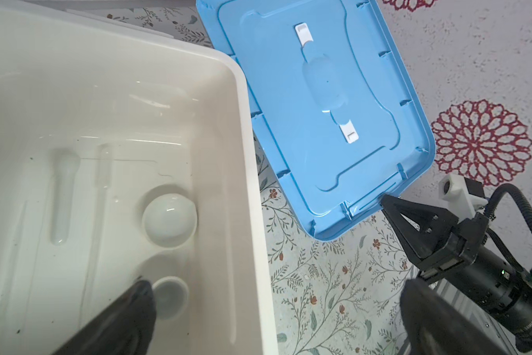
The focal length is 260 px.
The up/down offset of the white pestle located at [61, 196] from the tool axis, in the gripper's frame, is 0.10 m down.
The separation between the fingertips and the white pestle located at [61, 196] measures 0.34 m.
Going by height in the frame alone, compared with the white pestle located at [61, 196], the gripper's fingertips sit lower.
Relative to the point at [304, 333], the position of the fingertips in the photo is higher.
